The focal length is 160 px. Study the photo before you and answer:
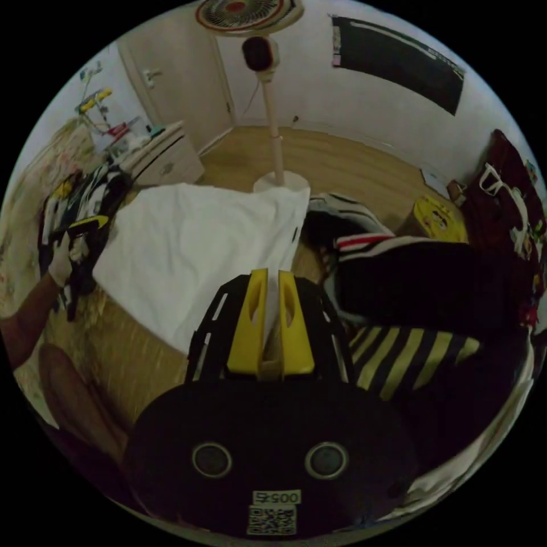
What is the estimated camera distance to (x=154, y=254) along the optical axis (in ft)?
1.352

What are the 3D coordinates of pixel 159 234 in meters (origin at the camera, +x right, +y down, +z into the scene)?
(-0.375, -0.142, 0.432)

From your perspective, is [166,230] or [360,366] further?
[166,230]

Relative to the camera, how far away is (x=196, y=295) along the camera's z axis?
0.352m

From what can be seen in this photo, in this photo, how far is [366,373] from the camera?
0.176 m

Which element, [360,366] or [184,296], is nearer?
[360,366]

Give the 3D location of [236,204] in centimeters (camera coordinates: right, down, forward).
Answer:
(-10.9, -21.1, 42.3)

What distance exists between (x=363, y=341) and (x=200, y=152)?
263.8 cm

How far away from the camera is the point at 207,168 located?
1.474 m

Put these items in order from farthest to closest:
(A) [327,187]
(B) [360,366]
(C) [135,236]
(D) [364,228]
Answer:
(A) [327,187], (C) [135,236], (D) [364,228], (B) [360,366]

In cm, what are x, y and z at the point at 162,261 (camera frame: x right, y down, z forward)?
(-33.0, -4.8, 40.1)

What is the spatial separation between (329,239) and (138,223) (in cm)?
65.3

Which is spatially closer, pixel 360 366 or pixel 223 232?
pixel 360 366

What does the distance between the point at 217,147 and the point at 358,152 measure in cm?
181.6

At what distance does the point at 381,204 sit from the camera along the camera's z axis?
114.7 cm

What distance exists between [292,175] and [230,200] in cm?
113.3

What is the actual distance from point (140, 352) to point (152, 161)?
4.295 ft

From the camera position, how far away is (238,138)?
1.713 m

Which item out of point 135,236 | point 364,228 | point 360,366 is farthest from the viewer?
point 135,236

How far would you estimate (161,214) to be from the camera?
453 mm

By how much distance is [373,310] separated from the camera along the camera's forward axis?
0.266 m

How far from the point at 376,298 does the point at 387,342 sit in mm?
91

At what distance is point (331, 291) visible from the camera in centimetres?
31.5
